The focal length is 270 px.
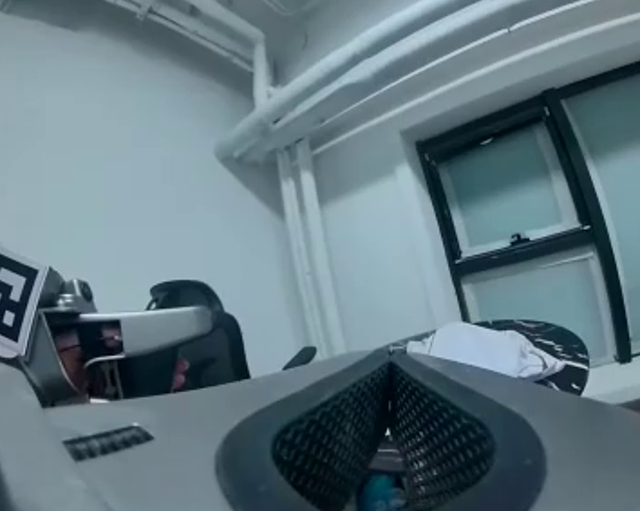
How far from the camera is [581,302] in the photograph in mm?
1131

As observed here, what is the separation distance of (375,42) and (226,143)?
1141mm

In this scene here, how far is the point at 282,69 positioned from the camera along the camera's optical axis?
1.97m

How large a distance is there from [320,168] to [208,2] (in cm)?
134.5

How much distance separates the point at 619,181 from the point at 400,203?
4.296 feet

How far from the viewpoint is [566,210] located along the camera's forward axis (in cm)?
113.9

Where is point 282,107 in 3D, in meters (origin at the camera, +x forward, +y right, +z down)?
(1.370, -0.231, -0.788)

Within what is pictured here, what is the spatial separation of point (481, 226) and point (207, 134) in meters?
1.95

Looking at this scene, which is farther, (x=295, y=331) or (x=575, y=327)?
(x=295, y=331)

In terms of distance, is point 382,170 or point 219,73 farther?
point 219,73

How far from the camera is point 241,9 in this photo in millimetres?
1770

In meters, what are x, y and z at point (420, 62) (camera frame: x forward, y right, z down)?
(1.060, 0.452, -0.946)

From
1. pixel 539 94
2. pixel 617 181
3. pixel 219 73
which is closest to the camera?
pixel 617 181

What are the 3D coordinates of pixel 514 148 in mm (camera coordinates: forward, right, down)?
(1288, 1162, -633)

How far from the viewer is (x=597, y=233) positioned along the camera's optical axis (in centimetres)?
97.6

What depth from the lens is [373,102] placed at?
148.0cm

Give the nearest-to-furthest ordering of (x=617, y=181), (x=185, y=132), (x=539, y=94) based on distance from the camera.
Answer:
(x=617, y=181), (x=539, y=94), (x=185, y=132)

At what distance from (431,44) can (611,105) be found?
1173 mm

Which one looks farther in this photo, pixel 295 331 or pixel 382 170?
pixel 295 331

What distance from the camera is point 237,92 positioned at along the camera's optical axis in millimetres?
2024

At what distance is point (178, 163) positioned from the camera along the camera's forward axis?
1615 mm

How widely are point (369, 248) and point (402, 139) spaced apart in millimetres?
697

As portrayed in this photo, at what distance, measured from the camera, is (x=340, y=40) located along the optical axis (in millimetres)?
1588
